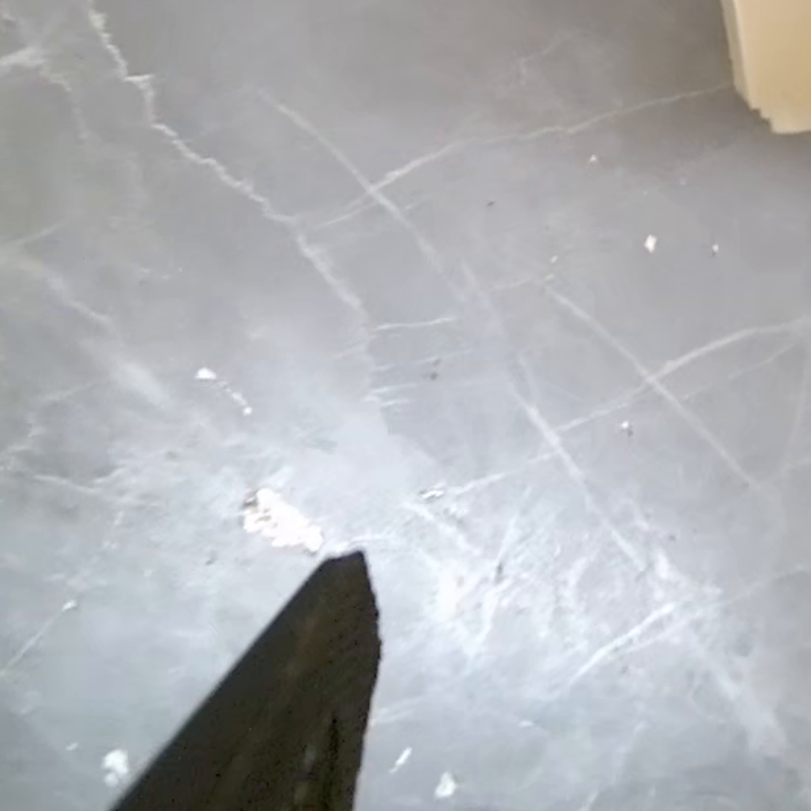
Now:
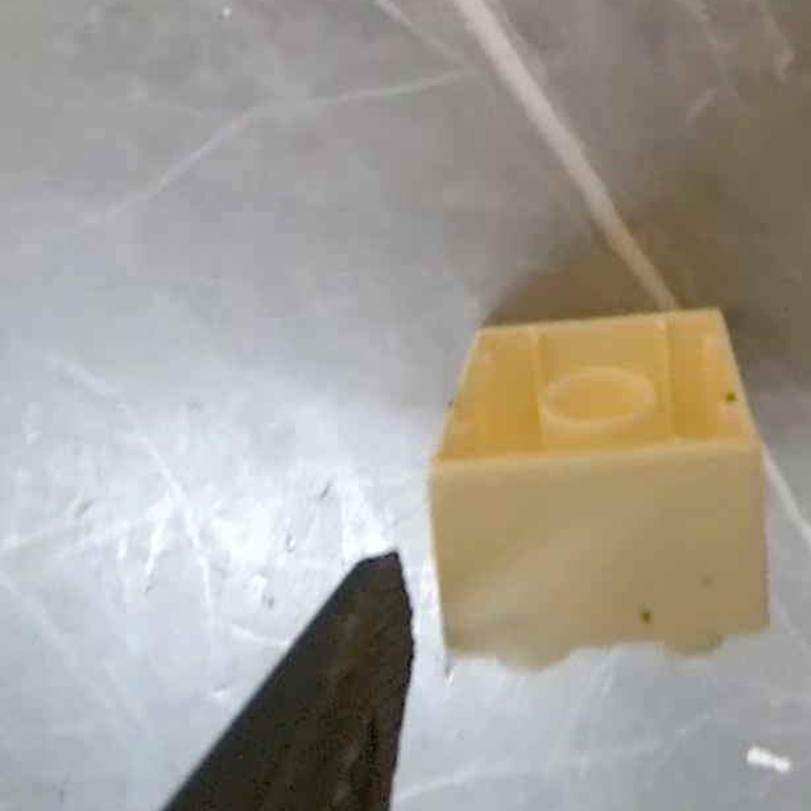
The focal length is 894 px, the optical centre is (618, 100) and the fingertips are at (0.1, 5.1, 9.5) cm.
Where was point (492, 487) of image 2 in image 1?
out of view
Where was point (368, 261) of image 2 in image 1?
out of view
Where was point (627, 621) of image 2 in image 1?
out of view
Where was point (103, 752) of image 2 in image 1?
[463, 337]
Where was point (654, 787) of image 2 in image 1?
out of view
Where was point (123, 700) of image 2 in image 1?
[475, 293]
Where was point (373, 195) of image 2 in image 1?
out of view
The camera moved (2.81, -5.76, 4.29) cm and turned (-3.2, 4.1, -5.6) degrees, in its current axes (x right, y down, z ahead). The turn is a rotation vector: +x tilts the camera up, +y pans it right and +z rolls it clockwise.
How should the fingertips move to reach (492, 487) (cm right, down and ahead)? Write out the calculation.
Same point in image 1: out of view, so can't triangulate
Estimated depth ~ 8.3 cm
Right of the camera ~ -1.2 cm
Down from the camera ~ 3.4 cm
From the fingertips = (right, down, depth) - fingertips = (-1.2, 3.4, 8.3) - (0.1, 5.1, 9.5) = (-1.3, -1.7, -1.2) cm
If I closed now, would that point be between the fingertips? no
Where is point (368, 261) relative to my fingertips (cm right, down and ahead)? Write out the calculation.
Same point in image 1: out of view, so can't triangulate
Estimated depth ~ 11.8 cm
Right of the camera = (x - centre x) * depth / focal length = (368 - 618) * 11.8 / 894 = -3.3 cm
Down from the camera = (y - centre y) * depth / focal length = (261 - 100) * 11.8 / 894 = 2.1 cm
From the fingertips = (right, down, depth) - fingertips = (-3.3, 2.1, 11.8) - (0.1, 5.1, 9.5) = (-3.4, -3.0, 2.3) cm
If I closed now, would that point be between the fingertips? no
